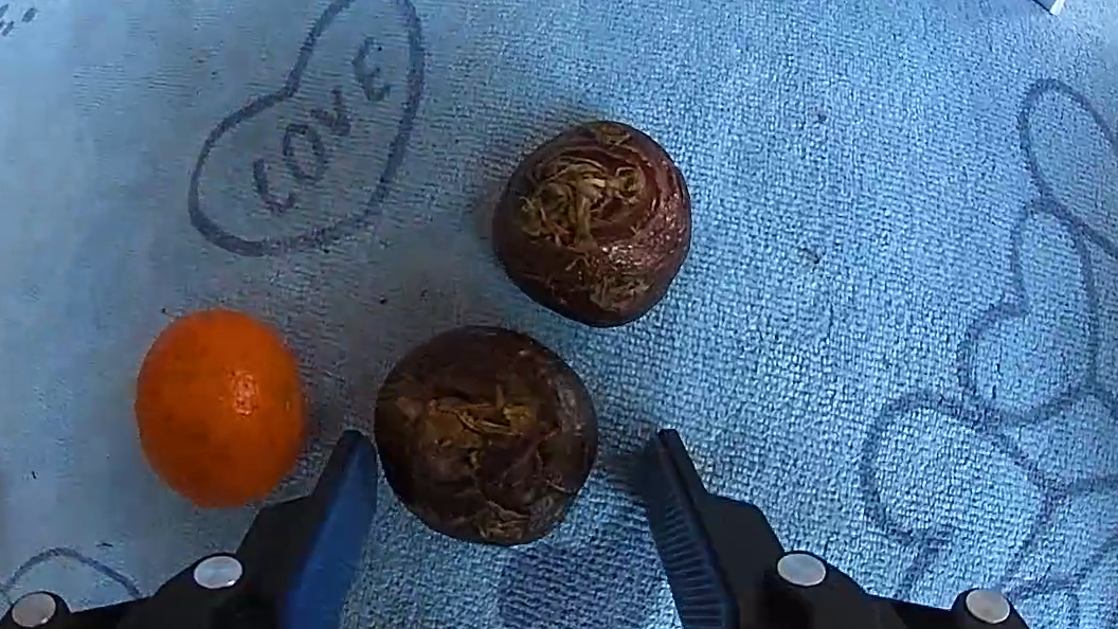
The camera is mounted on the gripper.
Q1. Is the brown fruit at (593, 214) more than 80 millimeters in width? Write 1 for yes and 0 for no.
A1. 0

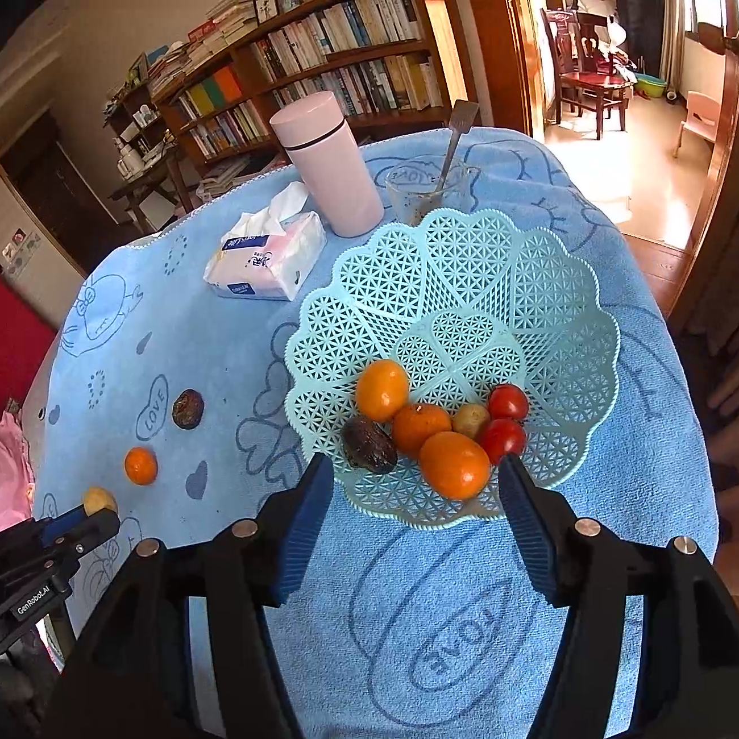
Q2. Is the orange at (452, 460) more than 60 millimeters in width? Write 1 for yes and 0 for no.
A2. 0

